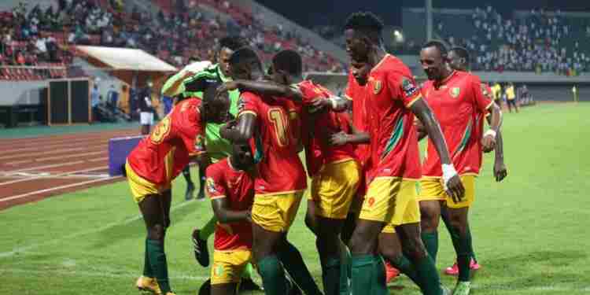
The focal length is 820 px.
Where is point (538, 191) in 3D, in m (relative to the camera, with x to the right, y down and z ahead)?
(4.05, 0.73, 13.63)

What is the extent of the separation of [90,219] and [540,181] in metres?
8.21

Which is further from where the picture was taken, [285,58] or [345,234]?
[345,234]

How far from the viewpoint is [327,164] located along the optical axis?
564 centimetres

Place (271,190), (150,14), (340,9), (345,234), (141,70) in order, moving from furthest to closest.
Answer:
(340,9) → (150,14) → (141,70) → (345,234) → (271,190)

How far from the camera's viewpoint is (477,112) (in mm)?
7250

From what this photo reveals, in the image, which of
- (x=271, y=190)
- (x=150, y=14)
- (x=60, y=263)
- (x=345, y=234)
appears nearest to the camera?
(x=271, y=190)

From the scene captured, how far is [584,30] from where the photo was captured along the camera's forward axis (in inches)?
2921

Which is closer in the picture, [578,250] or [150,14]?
[578,250]

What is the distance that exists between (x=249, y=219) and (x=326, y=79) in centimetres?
3019

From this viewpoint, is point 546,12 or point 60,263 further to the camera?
point 546,12

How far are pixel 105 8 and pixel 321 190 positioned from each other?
37288mm

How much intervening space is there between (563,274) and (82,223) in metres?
6.42

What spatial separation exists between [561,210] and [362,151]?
21.3 ft

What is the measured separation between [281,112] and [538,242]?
194 inches

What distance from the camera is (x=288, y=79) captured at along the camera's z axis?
523cm

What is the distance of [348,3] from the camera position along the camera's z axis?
66.7 metres

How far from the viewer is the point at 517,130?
3036 centimetres

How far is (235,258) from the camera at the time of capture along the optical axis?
569 cm

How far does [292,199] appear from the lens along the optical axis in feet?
17.2

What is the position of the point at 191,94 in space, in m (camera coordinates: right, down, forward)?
(-0.88, -0.46, 6.99)

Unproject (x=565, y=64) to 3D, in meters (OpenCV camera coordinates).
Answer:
(23.31, -7.19, 70.62)

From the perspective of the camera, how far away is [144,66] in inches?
1372
